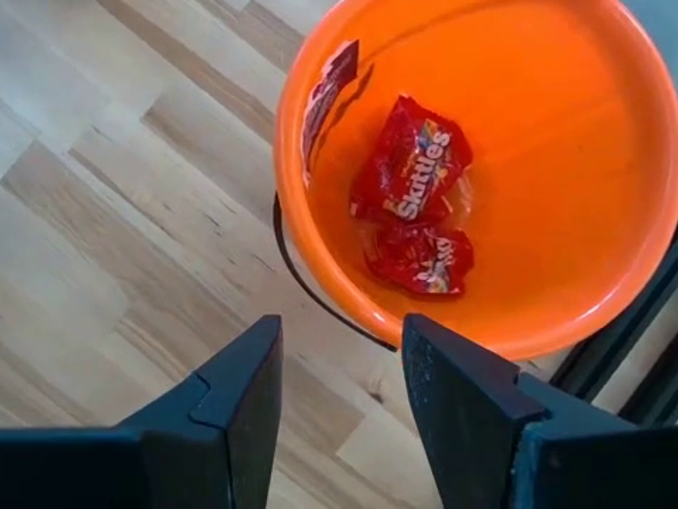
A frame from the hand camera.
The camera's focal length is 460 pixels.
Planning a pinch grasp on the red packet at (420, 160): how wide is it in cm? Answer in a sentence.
To fit around the red packet at (420, 160), the fingers should spread 5.4 centimetres.
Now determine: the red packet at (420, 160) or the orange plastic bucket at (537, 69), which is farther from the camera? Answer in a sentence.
Between the orange plastic bucket at (537, 69) and the red packet at (420, 160), the one that lies farther from the camera is the red packet.
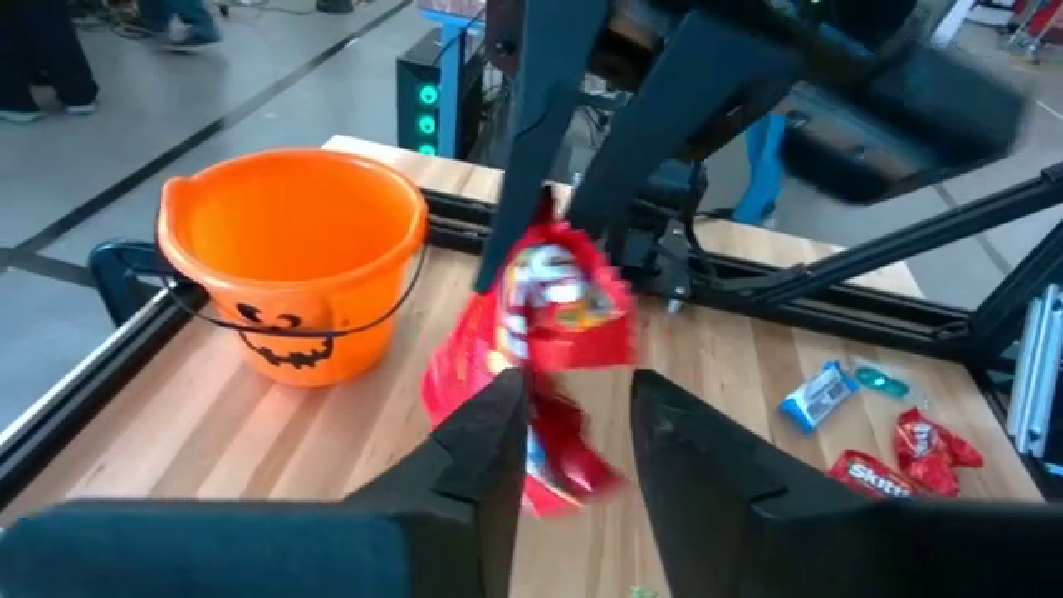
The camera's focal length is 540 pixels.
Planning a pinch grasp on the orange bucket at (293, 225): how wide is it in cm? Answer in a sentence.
To fit around the orange bucket at (293, 225), the fingers should spread 15.5 centimetres.
